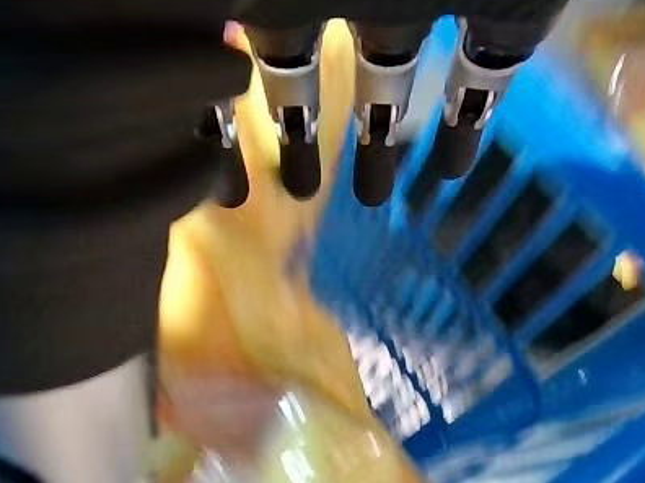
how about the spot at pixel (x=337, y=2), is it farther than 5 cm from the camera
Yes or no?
yes
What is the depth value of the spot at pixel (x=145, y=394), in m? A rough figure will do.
0.08 m
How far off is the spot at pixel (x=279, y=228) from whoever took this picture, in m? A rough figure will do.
0.16 m
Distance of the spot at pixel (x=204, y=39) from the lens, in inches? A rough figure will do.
2 in
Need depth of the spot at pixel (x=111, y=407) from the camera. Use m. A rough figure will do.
0.08 m
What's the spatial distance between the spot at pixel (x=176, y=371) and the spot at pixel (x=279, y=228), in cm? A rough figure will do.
5 cm
